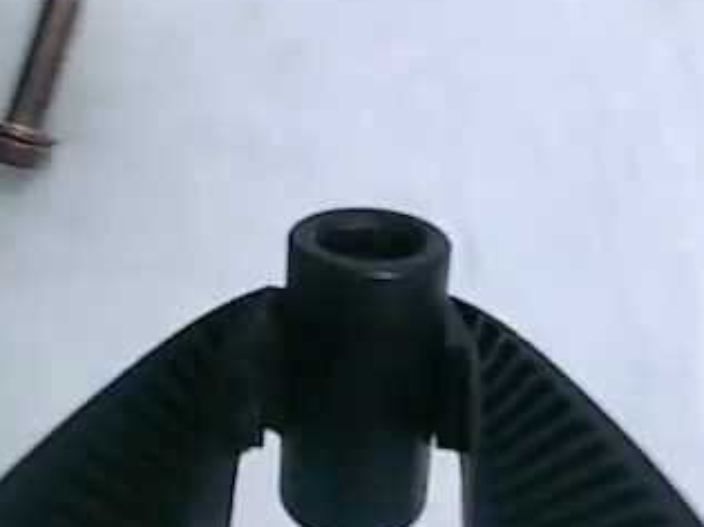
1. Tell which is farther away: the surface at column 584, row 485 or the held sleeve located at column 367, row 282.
the held sleeve located at column 367, row 282
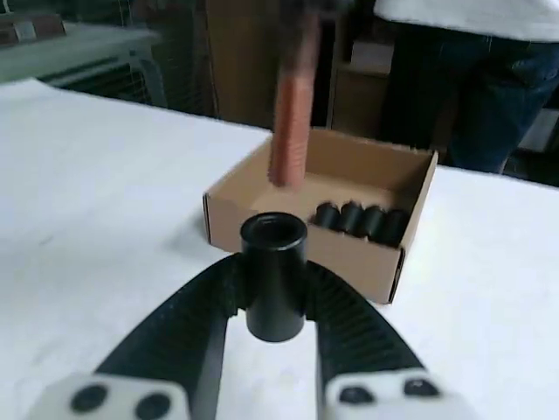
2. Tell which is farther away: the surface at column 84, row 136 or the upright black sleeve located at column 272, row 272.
the surface at column 84, row 136
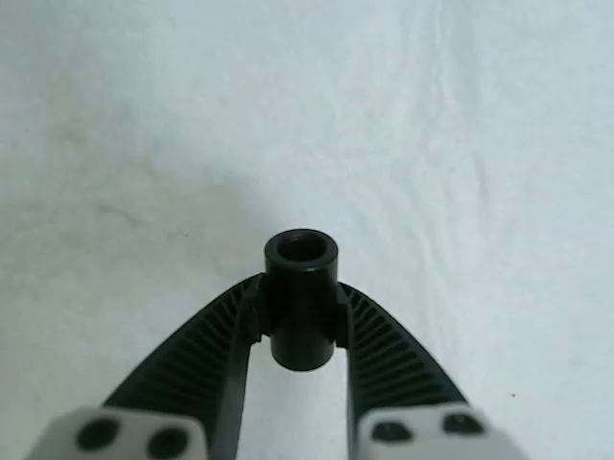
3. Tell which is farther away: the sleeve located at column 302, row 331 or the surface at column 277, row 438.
the surface at column 277, row 438
